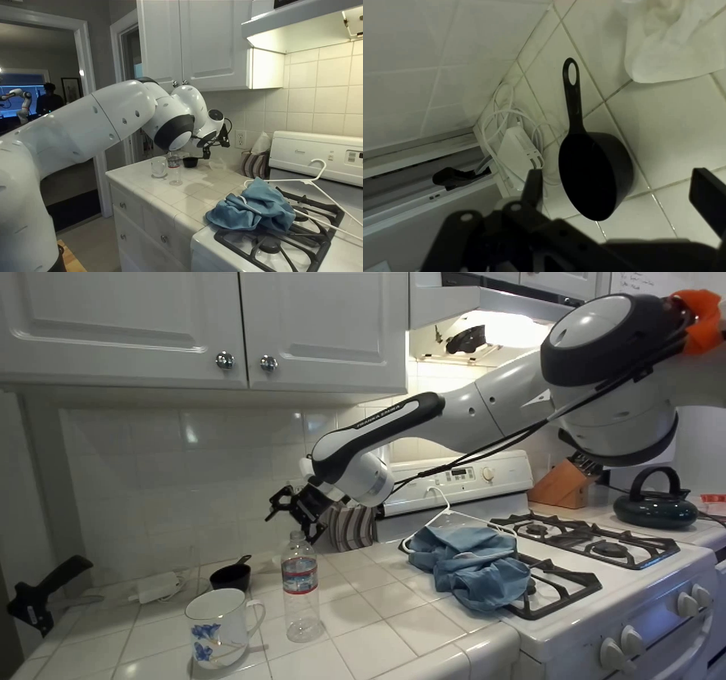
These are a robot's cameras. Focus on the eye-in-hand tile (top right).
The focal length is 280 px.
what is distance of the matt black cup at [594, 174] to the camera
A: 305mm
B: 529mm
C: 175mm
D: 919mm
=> A: 305mm
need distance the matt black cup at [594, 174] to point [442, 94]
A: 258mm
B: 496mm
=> A: 258mm
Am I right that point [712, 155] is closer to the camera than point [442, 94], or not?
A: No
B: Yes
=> B: Yes
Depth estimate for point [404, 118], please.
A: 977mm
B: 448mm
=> B: 448mm
